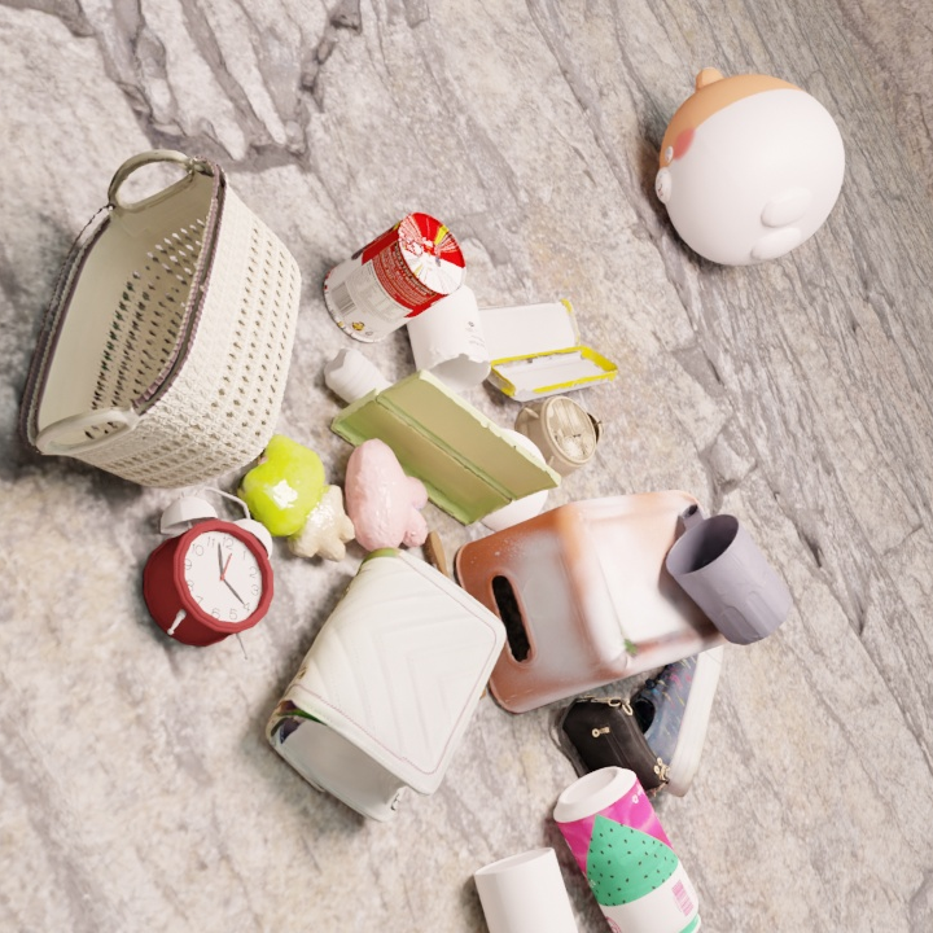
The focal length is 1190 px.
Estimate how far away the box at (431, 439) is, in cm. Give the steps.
Opposite edges: (330, 424), (560, 480)
True size ~ 22.3 cm
Apparent size = sqrt((560 - 330)**2 + (480 - 424)**2) = 237 px
Depth = focal length * true size / apparent size = 1190 * 22.3 / 237 = 112.0 cm
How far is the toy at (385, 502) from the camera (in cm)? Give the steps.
Opposite edges: (377, 438), (377, 551)
True size ~ 10.5 cm
Apparent size = 551 - 438 = 113 px
Depth = focal length * true size / apparent size = 1190 * 10.5 / 113 = 110.6 cm
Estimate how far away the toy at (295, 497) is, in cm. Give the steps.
Opposite edges: (243, 475), (346, 554)
True size ~ 11.3 cm
Apparent size = sqrt((346 - 243)**2 + (554 - 475)**2) = 130 px
Depth = focal length * true size / apparent size = 1190 * 11.3 / 130 = 103.4 cm
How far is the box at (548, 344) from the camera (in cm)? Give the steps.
Opposite edges: (488, 380), (614, 364)
True size ~ 14.7 cm
Apparent size = sqrt((614 - 488)**2 + (380 - 364)**2) = 127 px
Depth = focal length * true size / apparent size = 1190 * 14.7 / 127 = 137.7 cm
